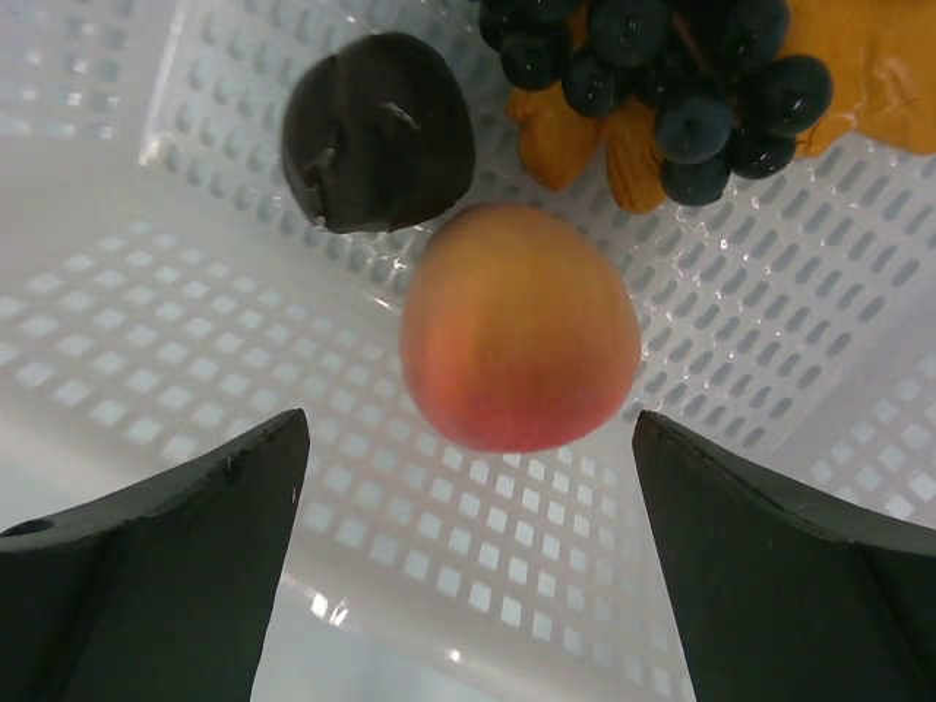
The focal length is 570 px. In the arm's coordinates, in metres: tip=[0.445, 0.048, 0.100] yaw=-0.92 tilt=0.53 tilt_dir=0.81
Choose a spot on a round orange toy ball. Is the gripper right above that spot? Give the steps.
Round orange toy ball: pixel (521, 332)
Going straight down, the gripper lands at: (471, 412)
Offset right in the picture ~ 0.013 m
Offset up in the picture ~ 0.023 m
Picture right, in the arm's axes = (cos(yaw), sin(yaw)) = (cos(-0.92), sin(-0.92)) = (0.606, -0.796)
Picture up, in the arm's axes = (-sin(yaw), cos(yaw)) = (0.796, 0.606)
Move = offset right * picture right + offset up * picture up = 0.013 * (0.606, -0.796) + 0.023 * (0.796, 0.606) = (0.026, 0.004) m
Goal = tip + move = (0.445, 0.048) + (0.026, 0.004) = (0.471, 0.052) m
Distance to move = sqrt(0.026**2 + 0.004**2) = 0.026 m
Lined up (within 0.02 m)? 0.026 >= 0.02, so no
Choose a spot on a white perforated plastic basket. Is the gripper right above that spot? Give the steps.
White perforated plastic basket: pixel (177, 307)
Going straight down, the gripper lands at: (471, 412)
Offset right in the picture ~ -0.094 m
Offset up in the picture ~ 0.020 m
Picture right, in the arm's axes = (cos(yaw), sin(yaw)) = (cos(-0.92), sin(-0.92)) = (0.606, -0.796)
Picture up, in the arm's axes = (-sin(yaw), cos(yaw)) = (0.796, 0.606)
Move = offset right * picture right + offset up * picture up = -0.094 * (0.606, -0.796) + 0.020 * (0.796, 0.606) = (-0.041, 0.087) m
Goal = tip + move = (0.445, 0.048) + (-0.041, 0.087) = (0.404, 0.135) m
Distance to move = sqrt((-0.041)**2 + 0.087**2) = 0.096 m
Lined up (within 0.02 m)? 0.096 >= 0.02, so no
